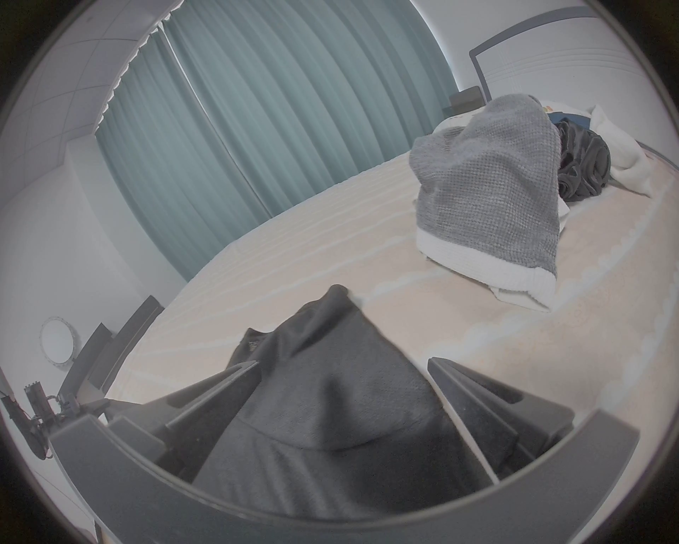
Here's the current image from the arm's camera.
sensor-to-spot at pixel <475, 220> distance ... 12.2 cm
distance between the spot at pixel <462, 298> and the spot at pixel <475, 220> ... 6.2 cm
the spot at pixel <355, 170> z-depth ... 123.5 cm
